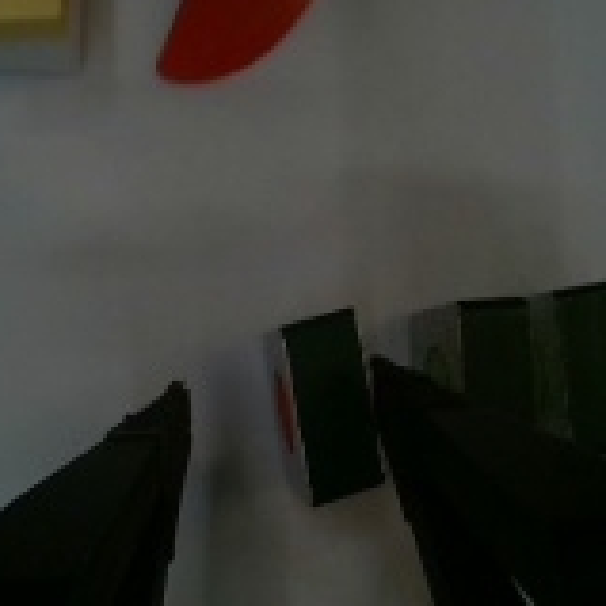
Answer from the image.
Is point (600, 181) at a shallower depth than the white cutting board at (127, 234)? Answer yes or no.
No.
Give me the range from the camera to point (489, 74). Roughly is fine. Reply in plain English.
The distance from the camera to point (489, 74) is 0.21 m.
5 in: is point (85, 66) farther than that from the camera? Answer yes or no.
Yes.
